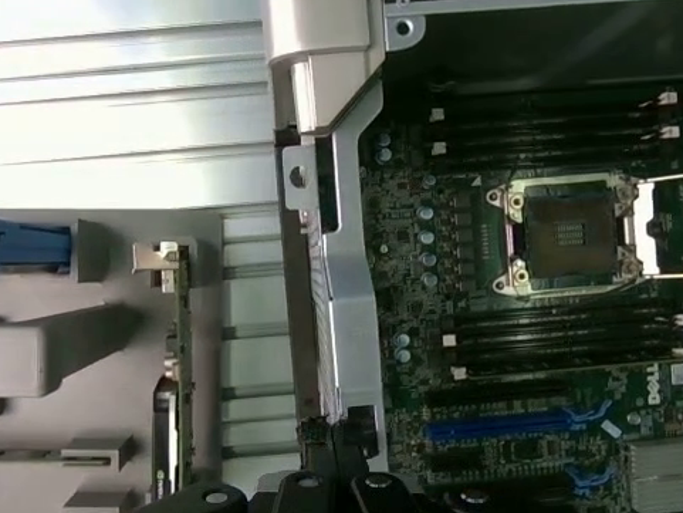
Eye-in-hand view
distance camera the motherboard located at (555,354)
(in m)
0.360
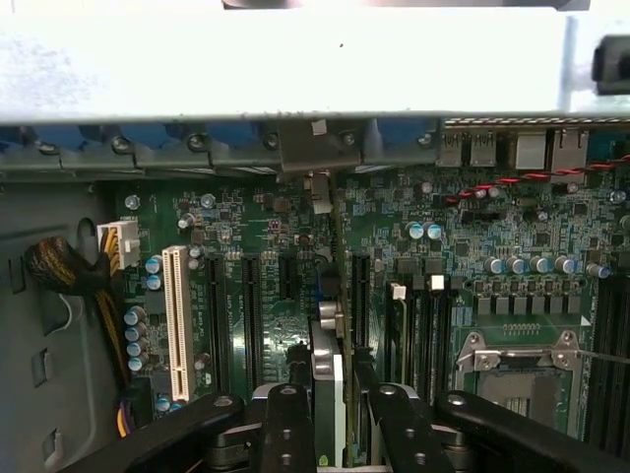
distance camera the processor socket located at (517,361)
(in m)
0.225
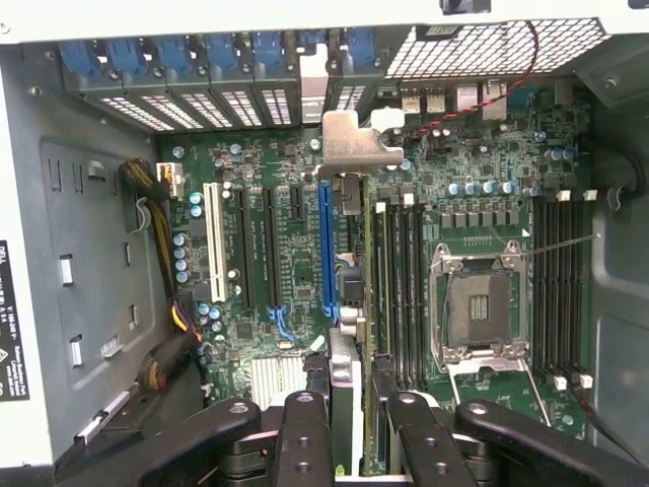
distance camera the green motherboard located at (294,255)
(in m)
0.301
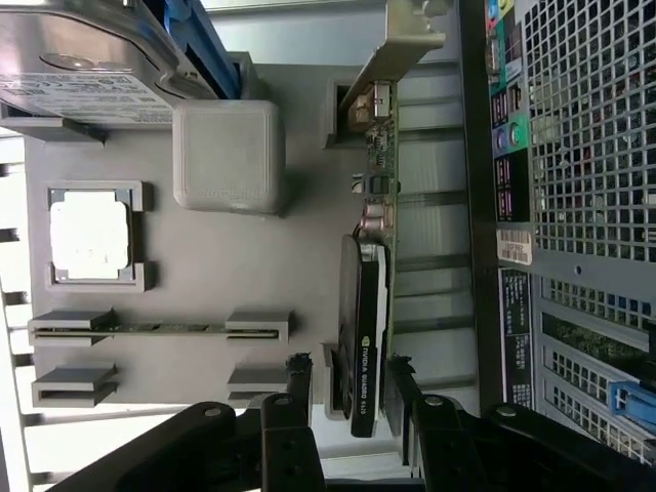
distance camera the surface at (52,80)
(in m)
0.149
